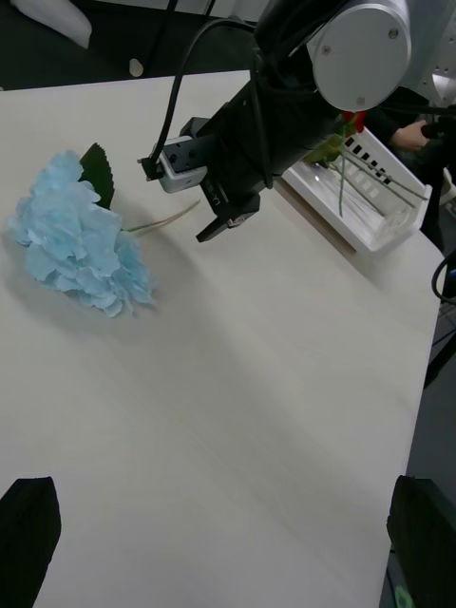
depth of pixel x=133, y=224
Give it in inches. 18.5 inches
Which one is more distant from the lens: pixel x=274, y=430 or pixel x=103, y=582? pixel x=274, y=430
Which has the larger distance to the camera, pixel x=426, y=335 or pixel x=194, y=367? pixel x=426, y=335
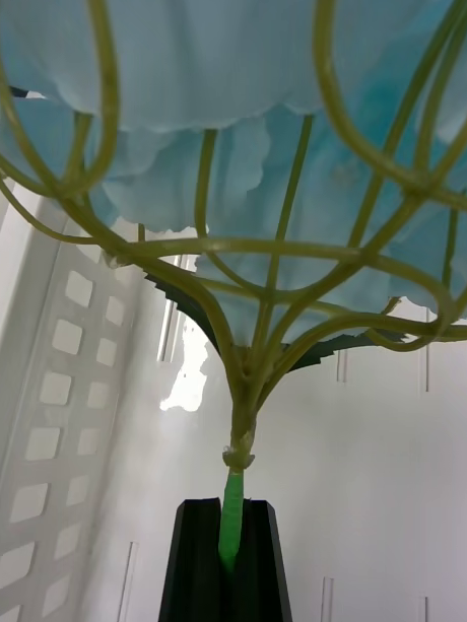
depth of pixel x=85, y=307
Give it in inches. 8.3 inches
Which one is more distant from the lens: pixel x=24, y=391 or pixel x=151, y=423? pixel x=151, y=423
Which has the larger distance to the camera, pixel x=16, y=302 or pixel x=306, y=421? pixel x=306, y=421
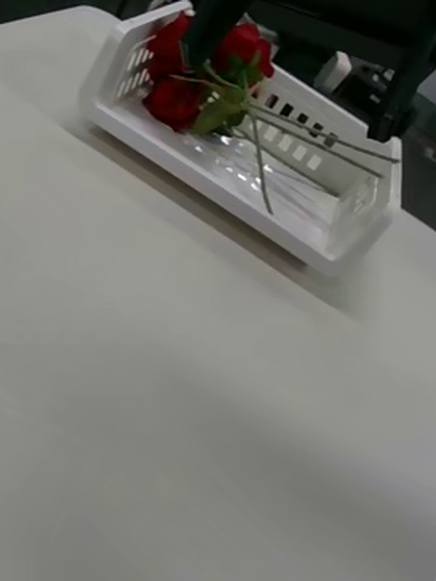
depth of pixel x=26, y=3
Give it in inches. 104.9 inches
Which one is more distant from the lens: pixel x=15, y=2 or pixel x=427, y=565? pixel x=15, y=2
Which has the larger distance to the camera, pixel x=50, y=339 or pixel x=340, y=230? pixel x=340, y=230
